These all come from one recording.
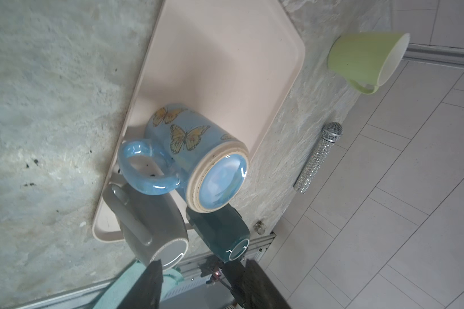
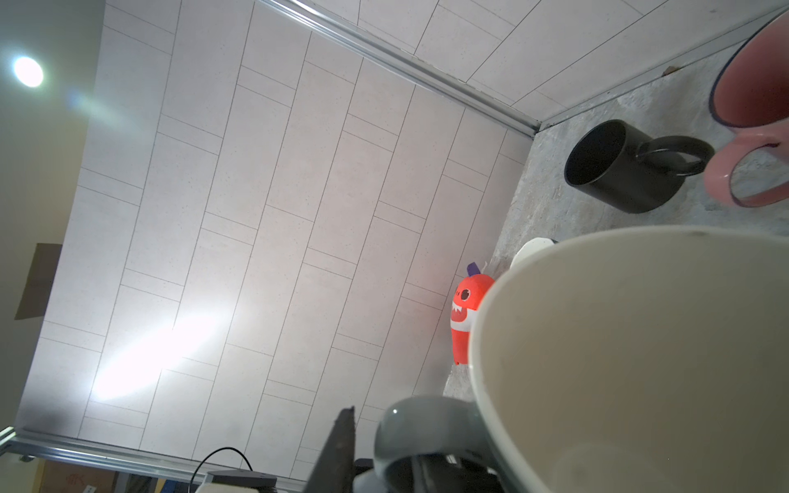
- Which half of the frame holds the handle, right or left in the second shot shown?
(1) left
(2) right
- 2
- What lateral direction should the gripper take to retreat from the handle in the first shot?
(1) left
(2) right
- 2
